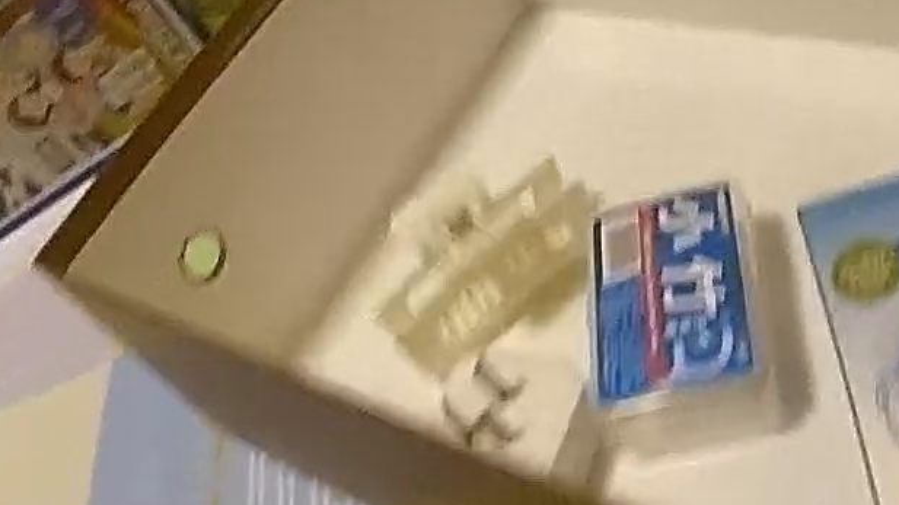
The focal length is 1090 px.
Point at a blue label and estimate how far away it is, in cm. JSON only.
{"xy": [669, 275], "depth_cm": 33.4}
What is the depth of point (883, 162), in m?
0.360
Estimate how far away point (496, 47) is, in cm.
48.3
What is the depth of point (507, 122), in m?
0.457
